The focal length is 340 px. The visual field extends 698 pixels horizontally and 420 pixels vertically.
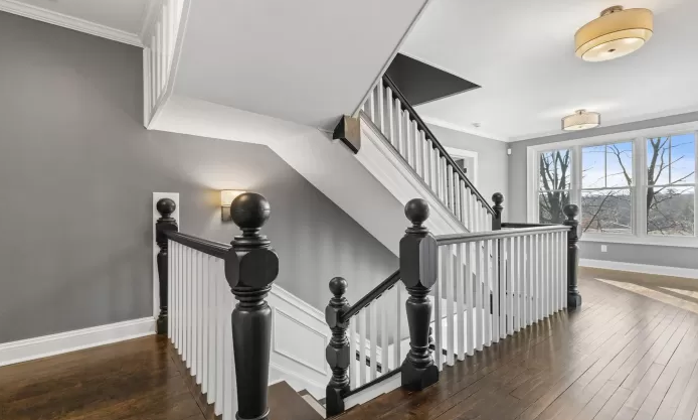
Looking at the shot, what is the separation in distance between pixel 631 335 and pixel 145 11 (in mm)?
4513

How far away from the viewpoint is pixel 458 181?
12.5ft

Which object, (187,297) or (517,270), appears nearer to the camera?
(187,297)

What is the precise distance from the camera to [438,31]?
9.44ft

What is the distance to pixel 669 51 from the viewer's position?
10.8ft

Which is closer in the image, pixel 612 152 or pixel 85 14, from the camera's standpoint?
pixel 85 14

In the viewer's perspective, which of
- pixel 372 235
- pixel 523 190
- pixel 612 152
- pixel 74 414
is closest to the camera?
pixel 74 414

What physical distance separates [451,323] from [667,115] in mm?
6046

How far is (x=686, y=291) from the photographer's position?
4237mm

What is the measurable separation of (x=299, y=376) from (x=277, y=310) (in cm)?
80

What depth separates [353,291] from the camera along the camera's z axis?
14.6 feet

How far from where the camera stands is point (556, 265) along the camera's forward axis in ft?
10.3

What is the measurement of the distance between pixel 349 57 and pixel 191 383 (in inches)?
89.8

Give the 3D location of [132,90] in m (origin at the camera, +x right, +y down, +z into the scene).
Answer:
(-1.82, -1.01, 2.88)

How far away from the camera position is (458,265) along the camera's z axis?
215 centimetres

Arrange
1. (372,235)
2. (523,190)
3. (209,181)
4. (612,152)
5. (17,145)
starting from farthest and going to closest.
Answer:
(523,190)
(612,152)
(372,235)
(209,181)
(17,145)

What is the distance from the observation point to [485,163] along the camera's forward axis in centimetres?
690

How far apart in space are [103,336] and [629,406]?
356 centimetres

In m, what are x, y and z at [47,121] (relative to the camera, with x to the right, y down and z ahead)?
(-2.25, -0.66, 2.57)

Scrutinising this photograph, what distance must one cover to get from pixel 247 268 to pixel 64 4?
8.77ft

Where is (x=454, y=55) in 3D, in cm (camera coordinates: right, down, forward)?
(105, -153, 334)

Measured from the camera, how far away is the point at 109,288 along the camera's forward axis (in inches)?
109

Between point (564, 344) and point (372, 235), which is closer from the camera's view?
point (564, 344)
